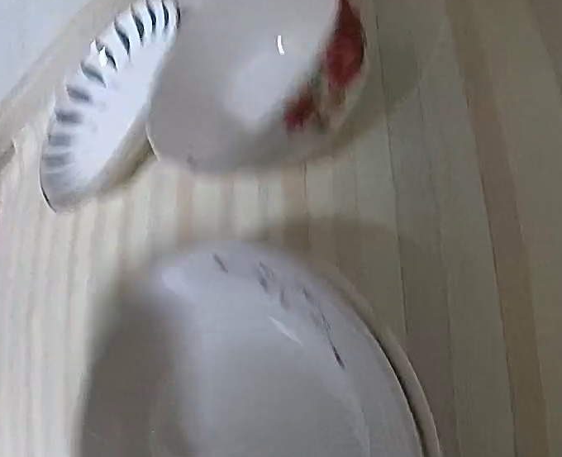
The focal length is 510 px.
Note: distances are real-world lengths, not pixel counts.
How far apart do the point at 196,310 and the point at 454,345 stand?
100 mm

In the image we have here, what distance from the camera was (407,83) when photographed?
0.23 meters

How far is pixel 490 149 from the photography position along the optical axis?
19.8cm

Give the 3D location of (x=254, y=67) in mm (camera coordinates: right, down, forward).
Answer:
(-18, -91, 276)

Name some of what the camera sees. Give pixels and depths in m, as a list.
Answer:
- red-flower bowl [263,73]: 0.275 m

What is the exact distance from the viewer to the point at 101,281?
35.4 centimetres

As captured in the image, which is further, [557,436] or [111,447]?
[111,447]

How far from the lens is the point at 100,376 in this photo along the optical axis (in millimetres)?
206

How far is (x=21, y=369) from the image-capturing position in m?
0.42

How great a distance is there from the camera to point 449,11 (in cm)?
23.4

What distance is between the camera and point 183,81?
10.25 inches

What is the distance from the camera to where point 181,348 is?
0.20 m

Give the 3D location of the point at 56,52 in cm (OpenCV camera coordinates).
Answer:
(-23.6, -19.1, 47.3)

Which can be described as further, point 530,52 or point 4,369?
point 4,369

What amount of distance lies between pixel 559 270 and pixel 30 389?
1.376 feet

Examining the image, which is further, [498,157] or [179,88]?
[179,88]

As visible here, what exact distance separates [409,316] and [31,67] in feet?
1.63

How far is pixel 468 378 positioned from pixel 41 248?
40.2 cm
